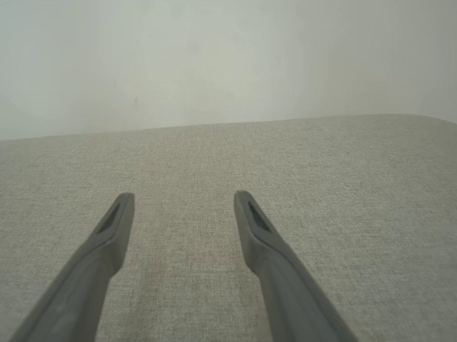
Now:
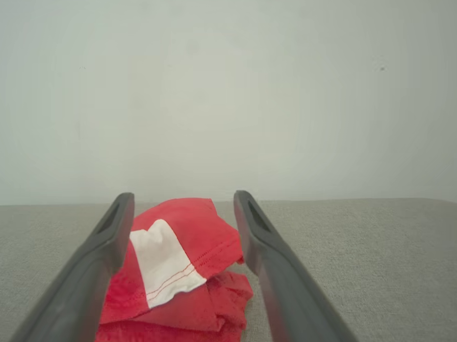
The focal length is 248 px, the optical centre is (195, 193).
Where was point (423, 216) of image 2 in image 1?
[401, 127]
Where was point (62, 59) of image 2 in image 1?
out of view
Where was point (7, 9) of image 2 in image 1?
out of view
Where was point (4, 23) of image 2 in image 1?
out of view
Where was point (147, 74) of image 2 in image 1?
out of view
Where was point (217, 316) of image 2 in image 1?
hidden
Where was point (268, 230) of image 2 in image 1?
on the gripper
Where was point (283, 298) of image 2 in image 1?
on the gripper
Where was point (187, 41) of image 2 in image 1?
out of view
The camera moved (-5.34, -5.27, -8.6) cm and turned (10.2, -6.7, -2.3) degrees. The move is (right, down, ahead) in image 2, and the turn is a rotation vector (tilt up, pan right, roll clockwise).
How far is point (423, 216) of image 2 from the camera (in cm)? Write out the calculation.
Match in image 1: (401, 127)
Lens distortion: too large to triangulate
Depth ≈ 35.8 cm
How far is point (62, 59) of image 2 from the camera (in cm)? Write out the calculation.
Match in image 1: out of view, so can't triangulate
Depth ≈ 55.8 cm
